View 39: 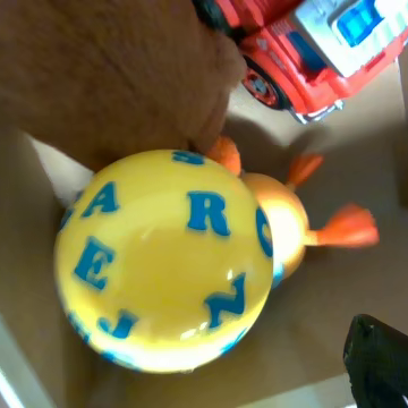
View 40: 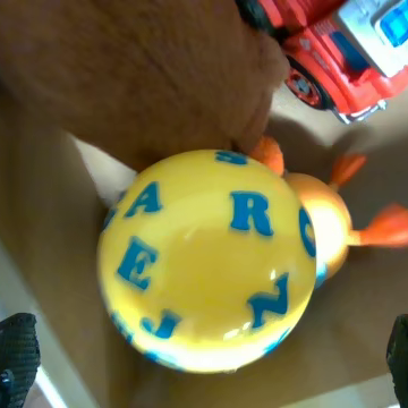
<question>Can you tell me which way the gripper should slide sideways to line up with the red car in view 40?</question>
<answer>right</answer>
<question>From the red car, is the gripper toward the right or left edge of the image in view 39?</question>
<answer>left</answer>
